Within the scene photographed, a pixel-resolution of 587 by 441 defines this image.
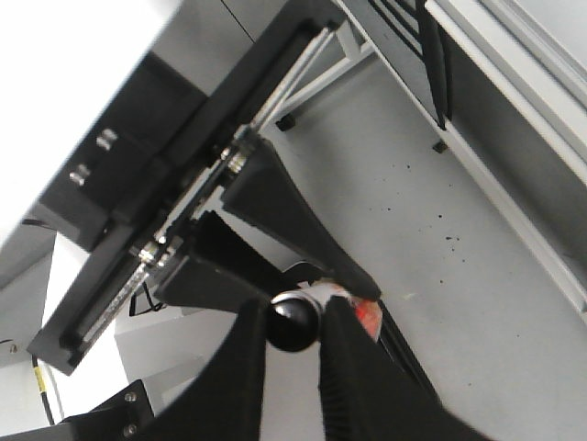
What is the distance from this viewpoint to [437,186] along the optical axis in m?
1.09

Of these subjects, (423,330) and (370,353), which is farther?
(423,330)

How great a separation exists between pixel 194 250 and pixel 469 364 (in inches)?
38.26

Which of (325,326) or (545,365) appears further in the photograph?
(545,365)

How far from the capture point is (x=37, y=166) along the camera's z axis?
0.07m

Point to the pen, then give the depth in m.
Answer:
(292,323), 0.106 m

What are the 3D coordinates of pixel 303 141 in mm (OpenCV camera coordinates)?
(16, -196, 1258)

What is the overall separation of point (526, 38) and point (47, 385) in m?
0.59

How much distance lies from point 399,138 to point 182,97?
107.5cm

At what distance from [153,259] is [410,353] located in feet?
3.19

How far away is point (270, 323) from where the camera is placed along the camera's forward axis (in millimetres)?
107

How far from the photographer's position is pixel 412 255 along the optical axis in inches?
42.18

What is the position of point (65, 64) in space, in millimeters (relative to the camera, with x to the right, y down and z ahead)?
(-34, -22, 67)

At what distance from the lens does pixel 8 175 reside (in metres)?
0.07

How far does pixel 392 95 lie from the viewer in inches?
46.93

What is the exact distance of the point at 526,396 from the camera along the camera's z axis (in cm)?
91.6

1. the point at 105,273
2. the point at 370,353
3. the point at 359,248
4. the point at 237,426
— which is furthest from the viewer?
the point at 359,248

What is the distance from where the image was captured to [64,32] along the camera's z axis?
2.60 inches
